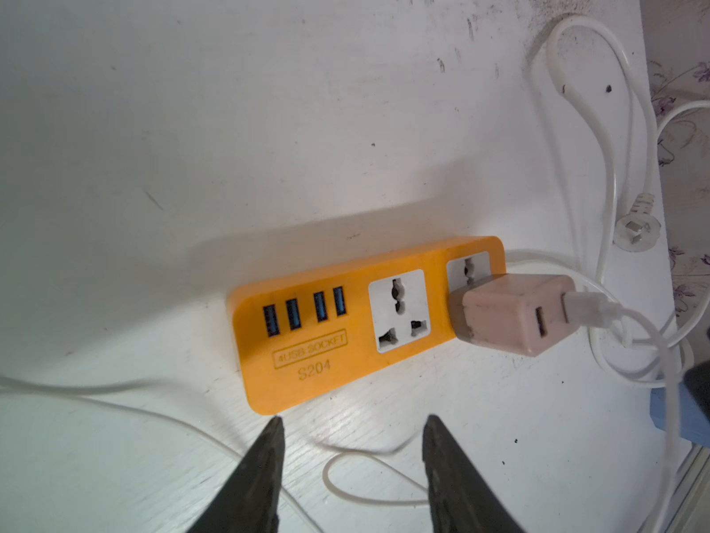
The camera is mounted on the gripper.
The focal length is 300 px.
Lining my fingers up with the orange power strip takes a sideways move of 15 millimetres to the left.
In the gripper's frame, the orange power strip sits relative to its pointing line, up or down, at 4 millimetres up.
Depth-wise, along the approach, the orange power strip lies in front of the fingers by 46 millimetres.
